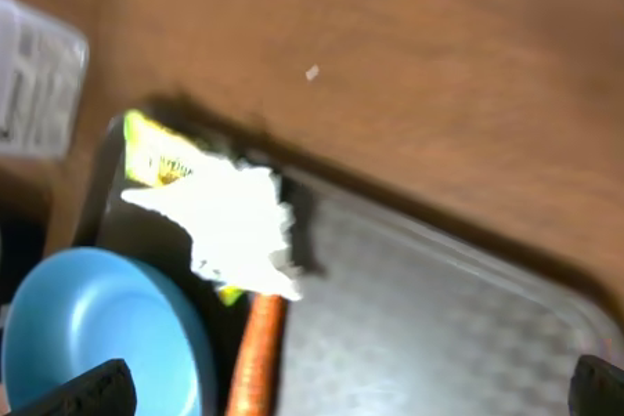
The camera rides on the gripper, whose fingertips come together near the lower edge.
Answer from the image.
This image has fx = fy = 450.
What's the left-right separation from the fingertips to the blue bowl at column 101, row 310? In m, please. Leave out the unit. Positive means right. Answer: -0.207
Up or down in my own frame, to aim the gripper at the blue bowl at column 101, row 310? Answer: down
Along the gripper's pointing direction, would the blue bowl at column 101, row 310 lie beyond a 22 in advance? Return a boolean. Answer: false
